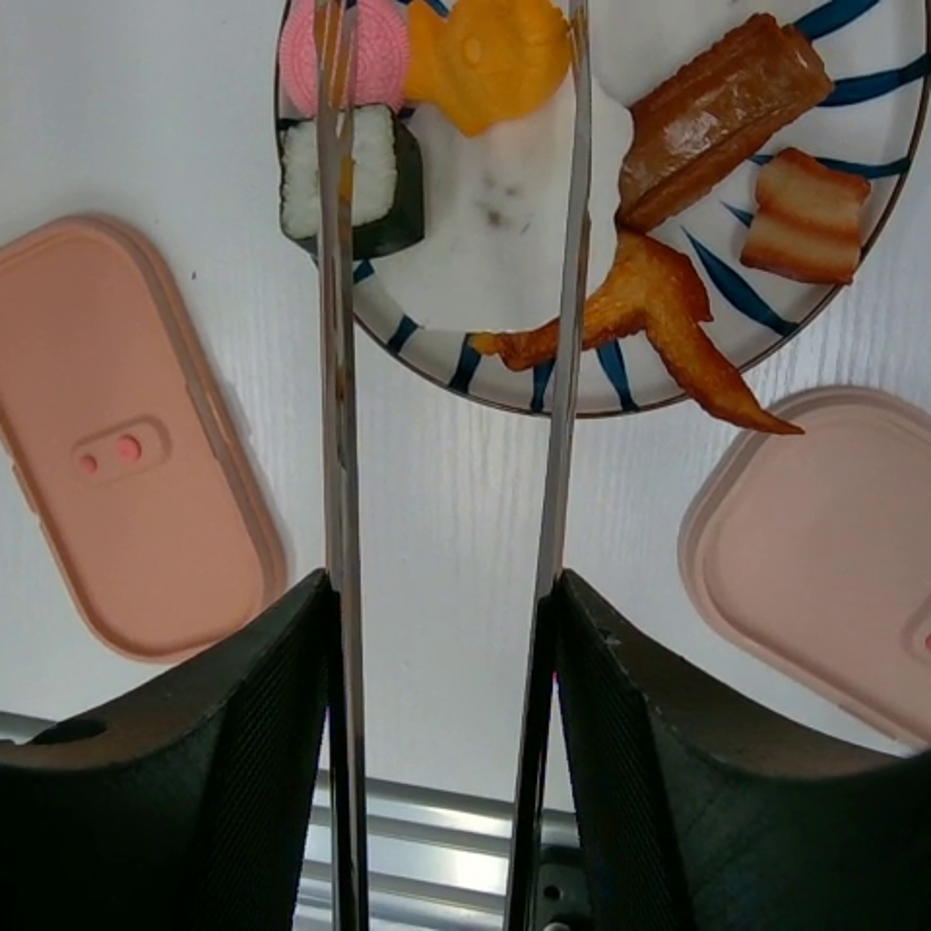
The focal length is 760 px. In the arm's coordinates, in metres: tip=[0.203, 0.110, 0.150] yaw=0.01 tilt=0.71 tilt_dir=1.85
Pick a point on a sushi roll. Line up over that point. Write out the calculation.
Sushi roll: pixel (388, 173)
Spot straight below the gripper: (529, 454)
Offset right in the picture: about -0.039 m
Offset up in the picture: about 0.092 m
Picture right, in the arm's axes = (cos(yaw), sin(yaw)) = (cos(0.01), sin(0.01)) = (1.000, 0.010)
Picture up, in the arm's axes = (-sin(yaw), cos(yaw)) = (-0.010, 1.000)
Move = offset right * picture right + offset up * picture up = -0.039 * (1.000, 0.010) + 0.092 * (-0.010, 1.000) = (-0.040, 0.092) m
Goal = tip + move = (0.203, 0.110) + (-0.040, 0.092) = (0.163, 0.202) m
Length of the move = sqrt((-0.040)^2 + 0.092^2) = 0.100 m
Lined up already (within 0.02 m)? 0.100 >= 0.02, so no
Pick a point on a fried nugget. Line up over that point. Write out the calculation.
Fried nugget: pixel (650, 295)
Spot straight below the gripper: (529, 454)
Offset right in the picture: about 0.041 m
Offset up in the picture: about 0.057 m
Picture right, in the arm's axes = (cos(yaw), sin(yaw)) = (cos(0.01), sin(0.01)) = (1.000, 0.010)
Picture up, in the arm's axes = (-sin(yaw), cos(yaw)) = (-0.010, 1.000)
Move = offset right * picture right + offset up * picture up = 0.041 * (1.000, 0.010) + 0.057 * (-0.010, 1.000) = (0.040, 0.057) m
Goal = tip + move = (0.203, 0.110) + (0.040, 0.057) = (0.243, 0.167) m
Length of the move = sqrt(0.040^2 + 0.057^2) = 0.070 m
Lined up already (within 0.02 m)? 0.070 >= 0.02, so no
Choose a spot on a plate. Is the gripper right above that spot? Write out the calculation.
Plate: pixel (875, 43)
Spot straight below the gripper: (529, 454)
Offset right in the picture: about 0.101 m
Offset up in the picture: about 0.131 m
Picture right, in the arm's axes = (cos(yaw), sin(yaw)) = (cos(0.01), sin(0.01)) = (1.000, 0.010)
Picture up, in the arm's axes = (-sin(yaw), cos(yaw)) = (-0.010, 1.000)
Move = offset right * picture right + offset up * picture up = 0.101 * (1.000, 0.010) + 0.131 * (-0.010, 1.000) = (0.100, 0.132) m
Goal = tip + move = (0.203, 0.110) + (0.100, 0.132) = (0.303, 0.242) m
Length of the move = sqrt(0.100^2 + 0.132^2) = 0.166 m
Lined up (within 0.02 m)? 0.166 >= 0.02, so no
